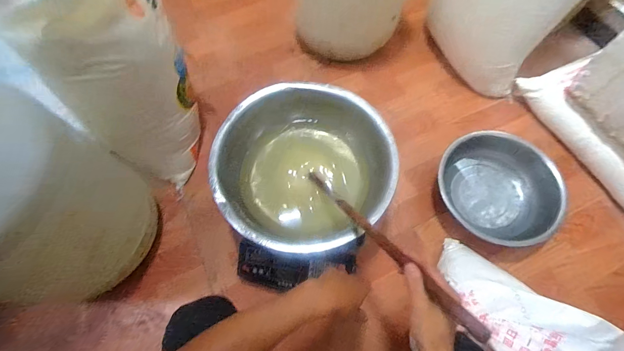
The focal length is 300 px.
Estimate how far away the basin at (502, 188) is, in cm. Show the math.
Endpoints: (438, 188), (566, 188)
True size ≈ 38.2 cm
Size in pixels = 566 − 438 = 128 px
Distance from the camera = focal length × true size ÷ size in pixels = 300 × 38.2 ÷ 128 = 89.5 cm
